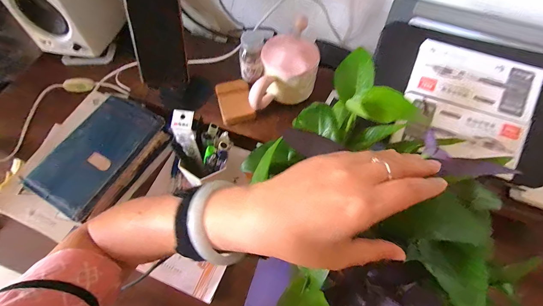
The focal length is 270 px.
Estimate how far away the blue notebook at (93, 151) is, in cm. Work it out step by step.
Opposite edges: (134, 101), (49, 203)
Real size: about 23.1 cm
Size in pixels = sqrt((134 - 49)^2 + (203 - 101)^2) = 133 px
Distance from the camera = focal length * real size / size in pixels = 270 * 23.1 / 133 = 46.9 cm
